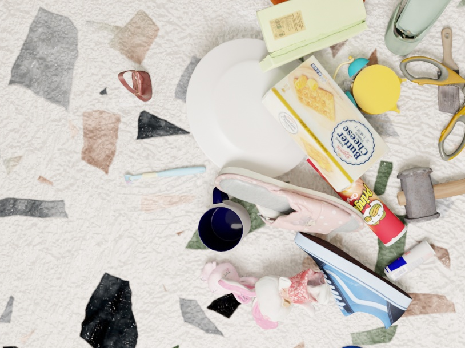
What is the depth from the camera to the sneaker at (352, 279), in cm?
94.2
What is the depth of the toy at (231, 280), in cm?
97.1
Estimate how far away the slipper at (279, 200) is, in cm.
89.8
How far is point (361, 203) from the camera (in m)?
0.91
